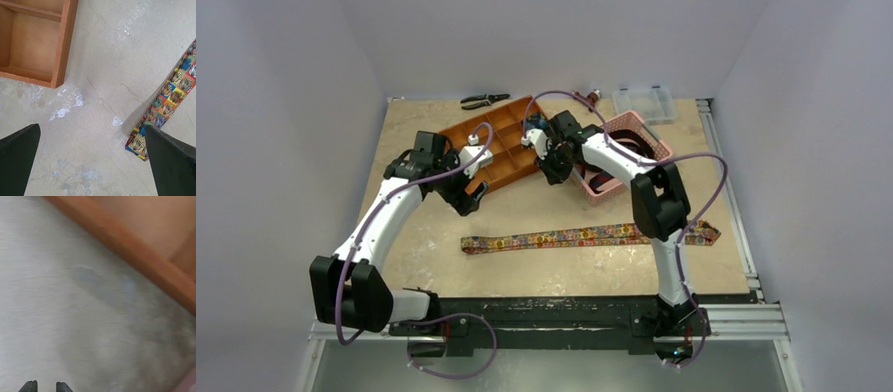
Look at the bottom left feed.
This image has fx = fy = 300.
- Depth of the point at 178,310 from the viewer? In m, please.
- approx. 0.193 m
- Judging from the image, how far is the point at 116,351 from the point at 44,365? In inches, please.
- approx. 1.9 in
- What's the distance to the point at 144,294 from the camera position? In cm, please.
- approx. 18.9 cm
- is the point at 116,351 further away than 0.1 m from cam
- yes
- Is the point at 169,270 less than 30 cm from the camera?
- yes
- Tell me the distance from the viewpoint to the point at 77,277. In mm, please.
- approx. 183 mm
